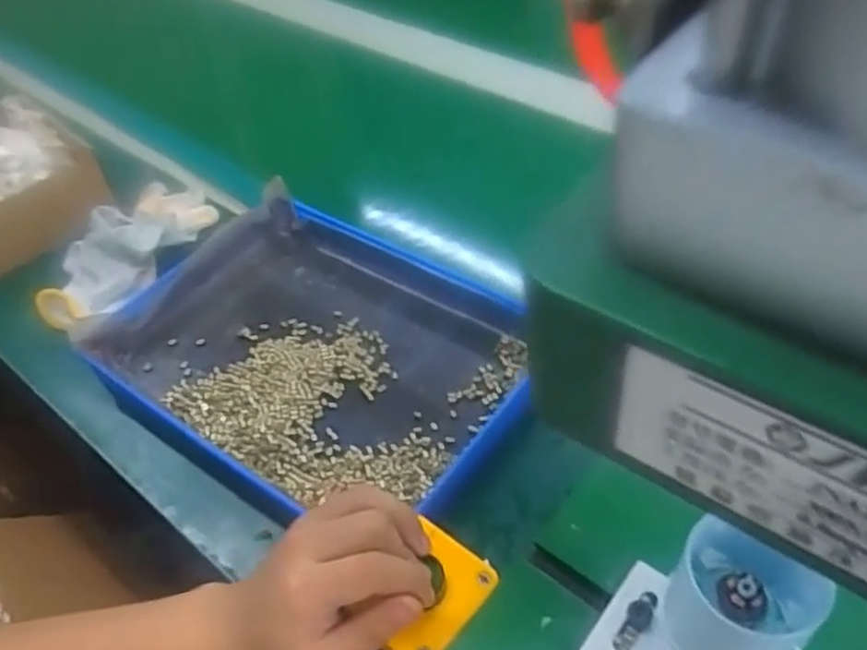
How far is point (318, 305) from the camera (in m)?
0.56
